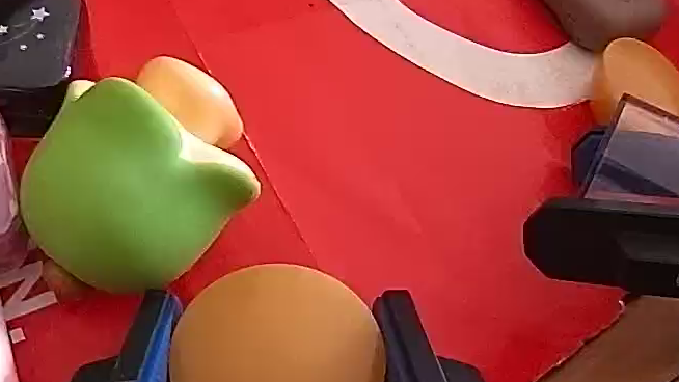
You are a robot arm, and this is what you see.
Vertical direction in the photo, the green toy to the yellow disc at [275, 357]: down.
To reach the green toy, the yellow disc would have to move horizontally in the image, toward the left.
